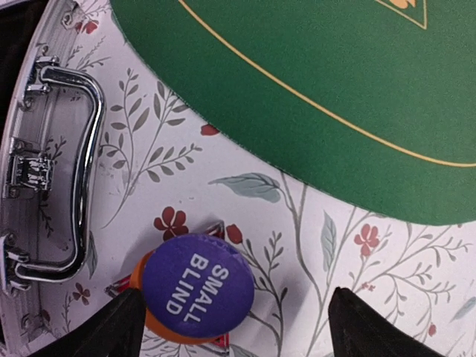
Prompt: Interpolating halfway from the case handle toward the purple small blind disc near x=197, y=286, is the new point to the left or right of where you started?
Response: right

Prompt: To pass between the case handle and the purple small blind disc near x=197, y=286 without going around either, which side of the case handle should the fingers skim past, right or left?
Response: right

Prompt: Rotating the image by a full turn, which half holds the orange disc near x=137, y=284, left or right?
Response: left

